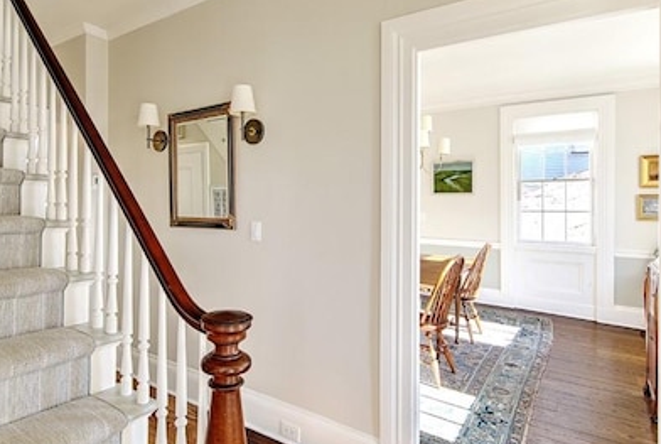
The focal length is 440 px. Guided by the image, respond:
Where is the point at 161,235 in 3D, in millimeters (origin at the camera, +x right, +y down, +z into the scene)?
(-1209, 91, 3009)

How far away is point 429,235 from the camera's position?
597 centimetres

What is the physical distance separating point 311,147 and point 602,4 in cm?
131

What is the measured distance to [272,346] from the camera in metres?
2.51

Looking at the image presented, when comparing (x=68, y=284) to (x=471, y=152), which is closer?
(x=68, y=284)

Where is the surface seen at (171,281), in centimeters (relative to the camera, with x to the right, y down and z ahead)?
(-52, 19, 139)

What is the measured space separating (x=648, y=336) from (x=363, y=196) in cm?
235

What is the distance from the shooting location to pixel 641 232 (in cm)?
477

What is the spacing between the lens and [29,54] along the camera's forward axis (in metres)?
1.94

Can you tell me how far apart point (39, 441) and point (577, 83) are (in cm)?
531

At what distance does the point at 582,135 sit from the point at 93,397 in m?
5.22

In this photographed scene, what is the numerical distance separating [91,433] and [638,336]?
4.72 metres

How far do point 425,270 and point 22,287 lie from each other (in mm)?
3164

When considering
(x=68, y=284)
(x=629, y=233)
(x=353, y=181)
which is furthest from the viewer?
(x=629, y=233)

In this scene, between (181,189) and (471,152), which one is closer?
(181,189)

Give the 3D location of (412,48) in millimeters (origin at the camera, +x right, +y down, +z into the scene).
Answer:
(352, -780, 1979)

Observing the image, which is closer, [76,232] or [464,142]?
[76,232]

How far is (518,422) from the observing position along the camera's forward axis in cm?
276

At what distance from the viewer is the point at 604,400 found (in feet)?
10.2

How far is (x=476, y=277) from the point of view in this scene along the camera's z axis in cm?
424

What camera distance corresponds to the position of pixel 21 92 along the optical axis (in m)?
1.99

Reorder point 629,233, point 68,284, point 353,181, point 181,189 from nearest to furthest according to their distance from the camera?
point 68,284
point 353,181
point 181,189
point 629,233

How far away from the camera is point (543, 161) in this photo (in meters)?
5.25
